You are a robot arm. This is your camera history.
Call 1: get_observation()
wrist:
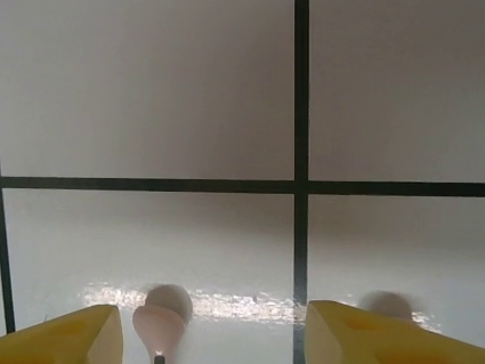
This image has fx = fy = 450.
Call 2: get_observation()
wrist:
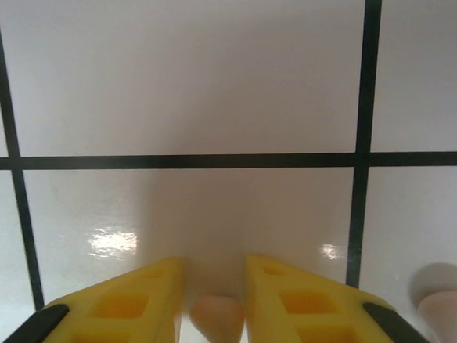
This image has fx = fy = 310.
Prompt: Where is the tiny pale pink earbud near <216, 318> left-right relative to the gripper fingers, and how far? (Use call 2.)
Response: Right 1 mm

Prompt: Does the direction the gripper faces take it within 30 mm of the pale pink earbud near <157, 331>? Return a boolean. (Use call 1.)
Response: False

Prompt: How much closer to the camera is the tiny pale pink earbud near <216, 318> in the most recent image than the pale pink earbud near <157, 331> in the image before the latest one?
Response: 51 mm

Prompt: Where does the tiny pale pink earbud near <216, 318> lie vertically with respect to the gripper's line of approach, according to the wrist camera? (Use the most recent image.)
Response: Down 12 mm

